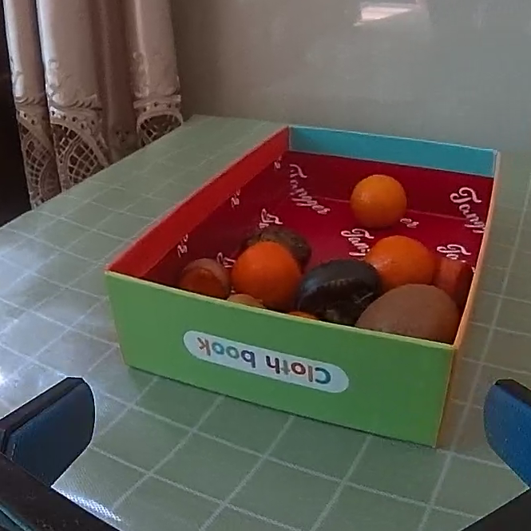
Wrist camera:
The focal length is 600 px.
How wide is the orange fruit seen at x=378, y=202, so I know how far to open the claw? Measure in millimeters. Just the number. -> 40
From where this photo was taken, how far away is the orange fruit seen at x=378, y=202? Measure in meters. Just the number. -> 0.417
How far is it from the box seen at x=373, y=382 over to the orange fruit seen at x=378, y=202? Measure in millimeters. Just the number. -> 197
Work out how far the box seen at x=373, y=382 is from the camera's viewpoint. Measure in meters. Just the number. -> 0.241
